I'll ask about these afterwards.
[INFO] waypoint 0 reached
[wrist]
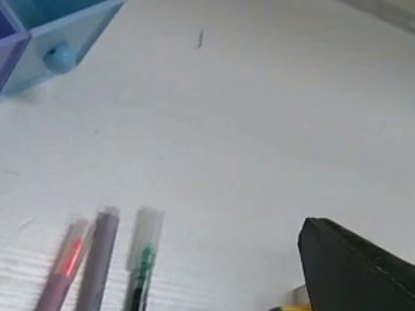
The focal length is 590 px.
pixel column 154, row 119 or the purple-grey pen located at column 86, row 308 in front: The purple-grey pen located at column 86, row 308.
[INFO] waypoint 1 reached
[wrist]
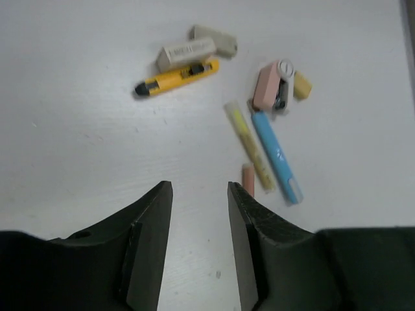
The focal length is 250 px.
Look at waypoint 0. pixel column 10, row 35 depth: 0.298 m.
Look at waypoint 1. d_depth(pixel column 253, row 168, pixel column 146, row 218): 0.205 m.
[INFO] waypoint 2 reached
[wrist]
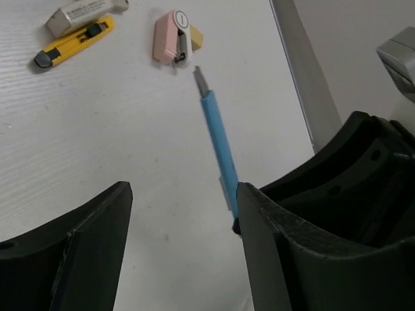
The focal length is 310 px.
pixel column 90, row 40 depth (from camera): 0.280 m.
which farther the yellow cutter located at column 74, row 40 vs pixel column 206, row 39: Pixel column 206, row 39.
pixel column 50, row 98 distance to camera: 0.250 m.
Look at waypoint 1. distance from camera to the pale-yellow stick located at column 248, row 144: 0.294 m.
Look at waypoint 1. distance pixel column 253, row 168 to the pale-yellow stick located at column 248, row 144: 0.029 m.
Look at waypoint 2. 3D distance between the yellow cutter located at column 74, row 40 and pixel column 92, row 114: 0.068 m.
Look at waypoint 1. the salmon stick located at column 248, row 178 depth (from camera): 0.291 m.
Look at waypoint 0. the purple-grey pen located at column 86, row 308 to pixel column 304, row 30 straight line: 0.362 m.
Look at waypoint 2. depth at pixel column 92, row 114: 0.278 m.
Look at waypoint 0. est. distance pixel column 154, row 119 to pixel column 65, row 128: 0.071 m.
